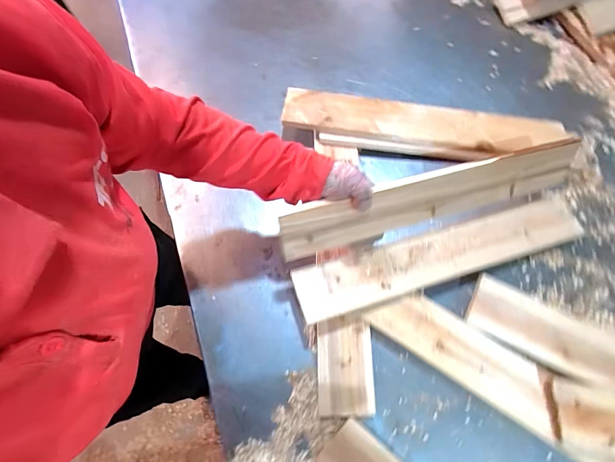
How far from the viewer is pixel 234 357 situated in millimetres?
502

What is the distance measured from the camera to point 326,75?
0.72 meters

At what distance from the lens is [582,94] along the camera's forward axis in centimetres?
68.7

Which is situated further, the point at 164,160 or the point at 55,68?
the point at 164,160

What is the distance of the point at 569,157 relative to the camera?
52.1 centimetres

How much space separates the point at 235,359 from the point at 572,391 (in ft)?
1.54

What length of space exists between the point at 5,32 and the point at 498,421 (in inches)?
24.90

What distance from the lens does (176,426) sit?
107.5 centimetres

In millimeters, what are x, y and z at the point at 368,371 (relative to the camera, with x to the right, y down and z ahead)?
(88, 203, 488)

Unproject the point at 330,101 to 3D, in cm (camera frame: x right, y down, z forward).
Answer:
(4.2, -23.8, 62.3)

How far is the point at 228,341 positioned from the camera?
51.1cm

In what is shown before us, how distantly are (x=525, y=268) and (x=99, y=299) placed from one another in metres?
0.60

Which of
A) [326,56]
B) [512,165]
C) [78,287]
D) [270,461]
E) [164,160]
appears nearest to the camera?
[78,287]

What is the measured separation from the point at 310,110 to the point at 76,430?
55.3cm

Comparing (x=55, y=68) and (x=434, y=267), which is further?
(x=434, y=267)

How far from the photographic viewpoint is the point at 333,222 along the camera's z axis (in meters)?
0.45

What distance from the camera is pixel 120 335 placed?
0.834ft

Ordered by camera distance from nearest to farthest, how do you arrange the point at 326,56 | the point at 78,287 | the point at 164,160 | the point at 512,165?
1. the point at 78,287
2. the point at 164,160
3. the point at 512,165
4. the point at 326,56

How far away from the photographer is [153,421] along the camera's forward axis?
1.08 metres

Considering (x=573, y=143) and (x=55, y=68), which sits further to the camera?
(x=573, y=143)

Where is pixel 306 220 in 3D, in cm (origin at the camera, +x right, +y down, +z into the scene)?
(-0.2, -1.4, 43.9)

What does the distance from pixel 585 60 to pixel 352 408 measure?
836 millimetres

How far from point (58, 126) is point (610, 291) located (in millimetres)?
738
